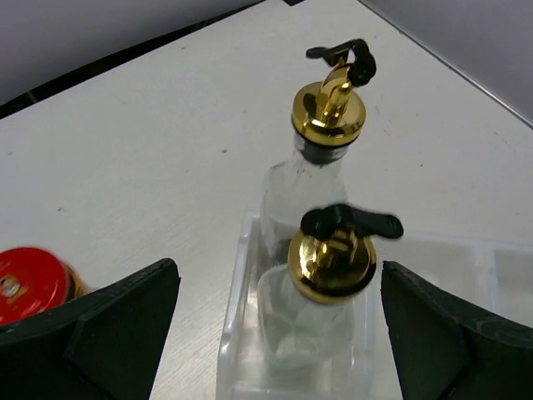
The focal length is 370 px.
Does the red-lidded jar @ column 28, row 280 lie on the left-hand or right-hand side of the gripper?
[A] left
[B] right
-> A
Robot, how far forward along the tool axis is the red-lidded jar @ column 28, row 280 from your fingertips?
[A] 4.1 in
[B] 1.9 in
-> B
